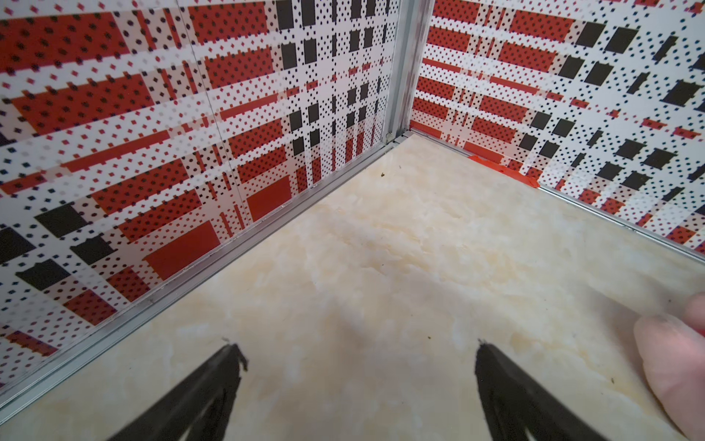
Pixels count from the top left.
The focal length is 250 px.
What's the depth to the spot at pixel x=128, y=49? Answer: Roughly 17.3cm.
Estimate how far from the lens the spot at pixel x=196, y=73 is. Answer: 21.1cm.
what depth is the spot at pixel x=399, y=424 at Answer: Close to 17.2cm.
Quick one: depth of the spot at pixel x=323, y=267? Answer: Its depth is about 25.1cm.
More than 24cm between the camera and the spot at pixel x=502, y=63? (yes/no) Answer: Yes
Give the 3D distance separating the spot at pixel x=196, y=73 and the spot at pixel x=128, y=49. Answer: It's about 4.5cm.
